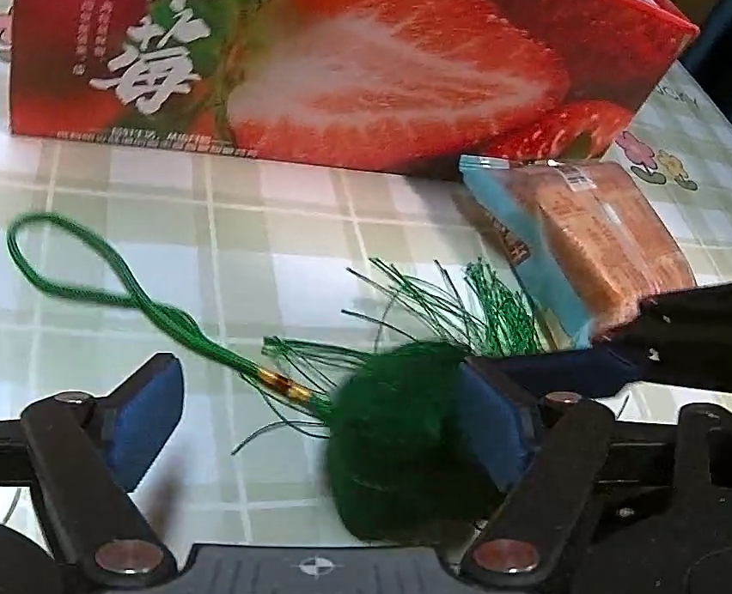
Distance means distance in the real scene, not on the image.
As the crow flies, point column 27, row 384 to point column 330, row 251 is 12.7 cm.
The Euclidean distance from point column 576, row 101 to point column 84, row 334 measures 23.5 cm.
The depth offset of point column 330, row 251 relative to point column 79, row 207 is 3.5 cm.
Point column 84, row 334 lies at roughly 19.4 cm from the camera.
Looking at point column 273, row 79 and point column 576, row 101, the one further back is point column 576, row 101.
